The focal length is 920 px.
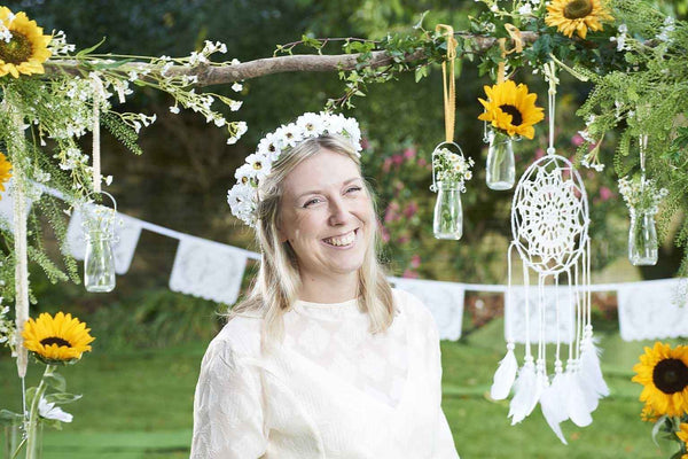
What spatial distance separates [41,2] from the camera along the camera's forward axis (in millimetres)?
6730

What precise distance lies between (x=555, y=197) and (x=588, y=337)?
0.35 metres

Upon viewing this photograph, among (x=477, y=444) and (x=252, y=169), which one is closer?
(x=252, y=169)

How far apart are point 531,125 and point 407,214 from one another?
14.3ft

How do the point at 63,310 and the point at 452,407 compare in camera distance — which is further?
the point at 63,310

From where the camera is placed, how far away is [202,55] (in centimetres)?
194

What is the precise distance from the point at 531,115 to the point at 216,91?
16.1 feet

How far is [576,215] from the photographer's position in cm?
228

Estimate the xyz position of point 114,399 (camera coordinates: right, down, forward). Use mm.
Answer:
(-1424, 1055, 5711)

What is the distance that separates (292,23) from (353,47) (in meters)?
4.83

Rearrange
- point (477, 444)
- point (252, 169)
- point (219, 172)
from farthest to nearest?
point (219, 172) > point (477, 444) > point (252, 169)

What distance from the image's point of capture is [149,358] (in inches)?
261

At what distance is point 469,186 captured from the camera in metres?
6.82

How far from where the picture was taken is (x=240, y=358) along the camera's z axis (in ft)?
5.77

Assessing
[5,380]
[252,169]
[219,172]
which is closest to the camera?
[252,169]

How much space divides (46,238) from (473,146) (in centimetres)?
348

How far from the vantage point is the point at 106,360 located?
6578mm

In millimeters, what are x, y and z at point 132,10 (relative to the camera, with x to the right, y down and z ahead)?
(-1531, -1581, 6676)

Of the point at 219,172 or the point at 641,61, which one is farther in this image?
the point at 219,172

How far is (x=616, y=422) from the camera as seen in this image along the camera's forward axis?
5.19 metres

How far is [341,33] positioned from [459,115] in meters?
1.14

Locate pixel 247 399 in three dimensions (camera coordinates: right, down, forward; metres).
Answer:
(-0.18, 0.32, 1.73)

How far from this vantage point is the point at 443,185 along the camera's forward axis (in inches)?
84.4
